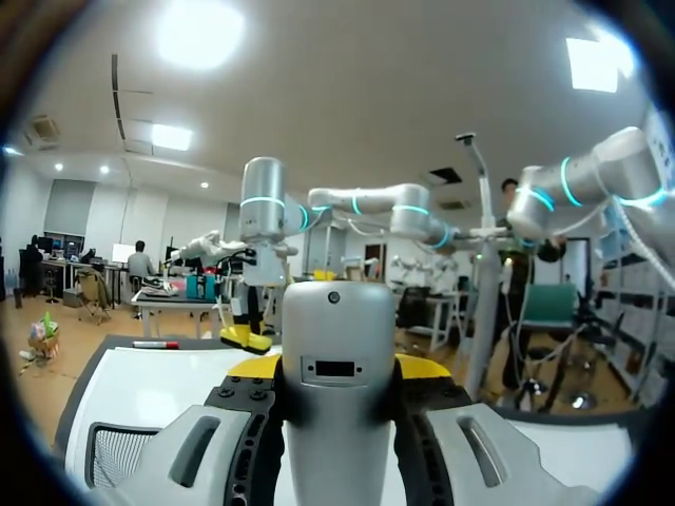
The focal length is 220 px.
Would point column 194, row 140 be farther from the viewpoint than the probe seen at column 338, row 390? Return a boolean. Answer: true
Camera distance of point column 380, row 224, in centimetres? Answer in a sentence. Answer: In camera coordinates, point column 380, row 224 has a depth of 506.4 centimetres.
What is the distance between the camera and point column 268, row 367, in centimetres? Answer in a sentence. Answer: The camera is separated from point column 268, row 367 by 8.7 centimetres.
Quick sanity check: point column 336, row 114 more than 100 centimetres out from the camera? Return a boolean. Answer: true
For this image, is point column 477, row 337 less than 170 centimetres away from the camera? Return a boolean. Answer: true
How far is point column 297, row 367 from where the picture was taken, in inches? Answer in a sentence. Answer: Measured from the camera, point column 297, row 367 is 3.0 inches away.
